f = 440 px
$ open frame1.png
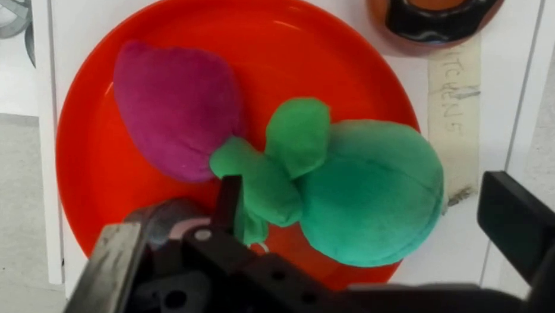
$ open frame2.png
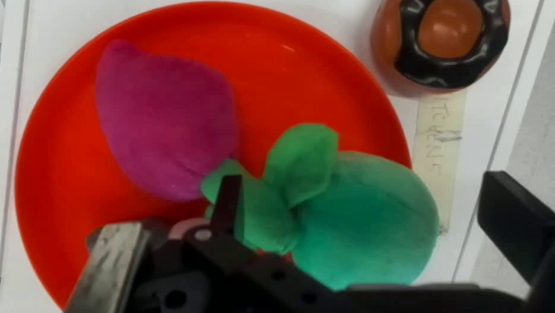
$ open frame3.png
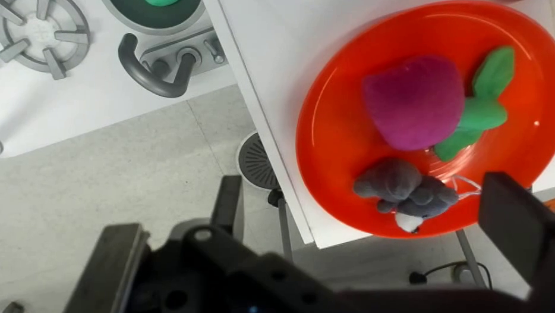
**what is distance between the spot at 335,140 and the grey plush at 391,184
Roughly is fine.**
50 millimeters

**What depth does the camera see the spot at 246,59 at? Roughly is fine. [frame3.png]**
279 millimeters

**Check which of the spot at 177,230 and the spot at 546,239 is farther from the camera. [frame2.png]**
The spot at 177,230

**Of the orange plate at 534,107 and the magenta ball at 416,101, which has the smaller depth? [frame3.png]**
The magenta ball

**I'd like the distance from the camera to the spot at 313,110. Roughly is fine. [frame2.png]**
221 millimeters

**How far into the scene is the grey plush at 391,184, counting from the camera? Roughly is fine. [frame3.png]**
297 millimeters

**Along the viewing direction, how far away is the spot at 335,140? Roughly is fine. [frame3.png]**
313 millimeters

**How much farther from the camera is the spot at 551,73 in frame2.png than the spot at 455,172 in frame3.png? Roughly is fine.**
796 millimeters

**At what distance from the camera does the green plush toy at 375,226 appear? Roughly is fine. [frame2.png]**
171 millimeters

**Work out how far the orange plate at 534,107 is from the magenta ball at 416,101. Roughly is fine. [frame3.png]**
107 millimeters

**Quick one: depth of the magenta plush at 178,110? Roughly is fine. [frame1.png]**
186 millimeters

